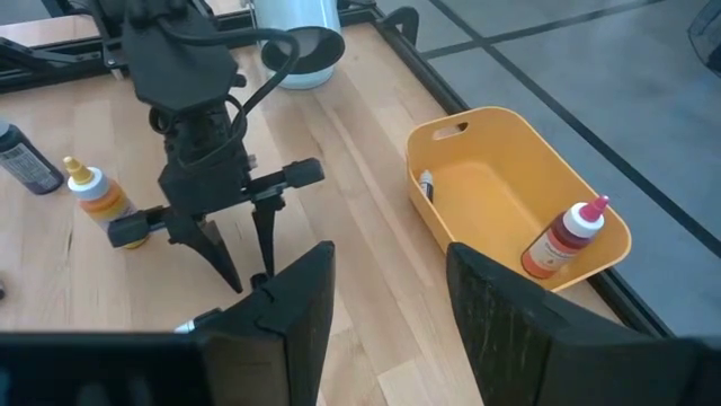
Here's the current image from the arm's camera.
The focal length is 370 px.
viewer distance to the spot at (488, 90) - 1922 mm
true distance the spot at (512, 226) to the spot at (198, 115) - 335 mm
lens-to-spot at (28, 257) distance - 369 mm
the spot at (512, 226) camera range - 411 mm
the spot at (439, 287) depth from viewpoint - 367 mm
range to the spot at (198, 115) - 247 mm
the spot at (41, 326) depth (from camera) - 330 mm
the spot at (480, 215) camera depth - 418 mm
